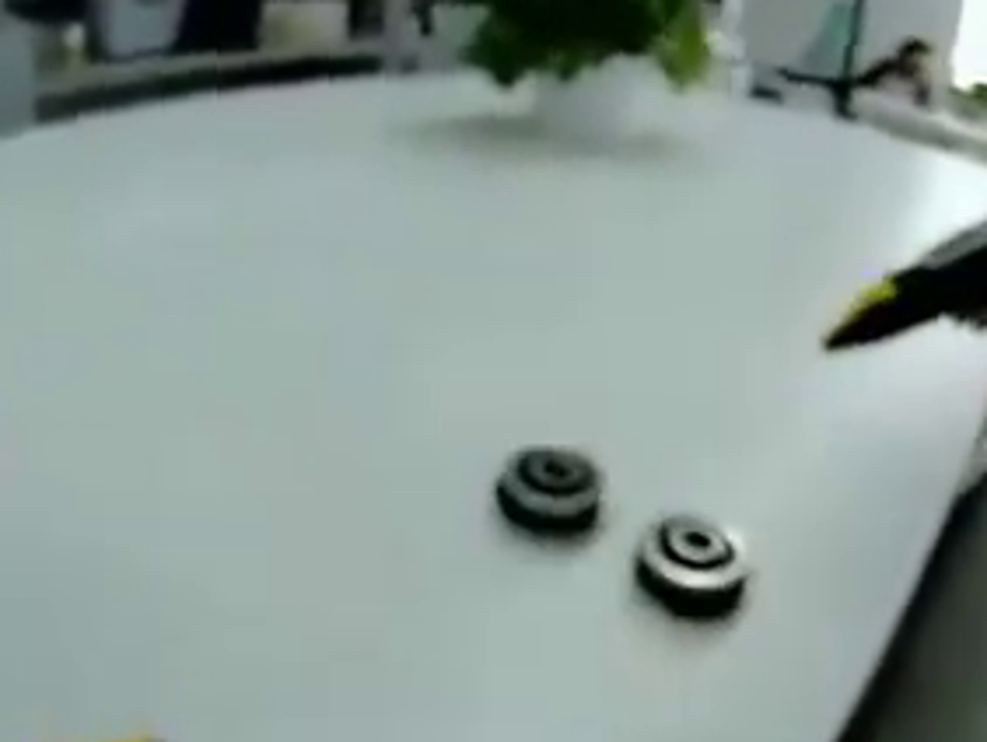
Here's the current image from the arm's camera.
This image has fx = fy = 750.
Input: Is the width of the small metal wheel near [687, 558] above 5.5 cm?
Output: No.
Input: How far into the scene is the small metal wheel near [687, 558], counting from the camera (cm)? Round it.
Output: ~27 cm.
